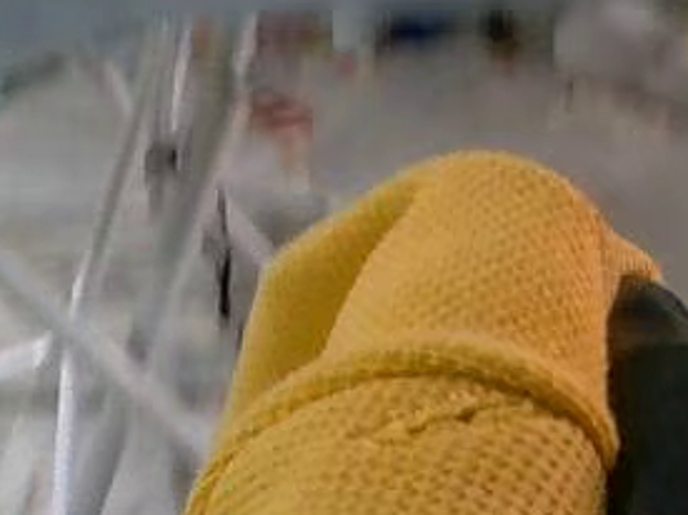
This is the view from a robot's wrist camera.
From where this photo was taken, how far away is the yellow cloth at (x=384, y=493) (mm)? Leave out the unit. 57
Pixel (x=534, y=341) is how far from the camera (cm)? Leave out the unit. 6.5
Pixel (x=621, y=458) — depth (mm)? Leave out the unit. 62
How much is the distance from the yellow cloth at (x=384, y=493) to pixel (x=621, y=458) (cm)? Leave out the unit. 1.6
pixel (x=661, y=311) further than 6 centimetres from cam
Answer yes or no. Yes
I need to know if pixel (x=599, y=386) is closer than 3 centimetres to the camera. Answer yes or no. No
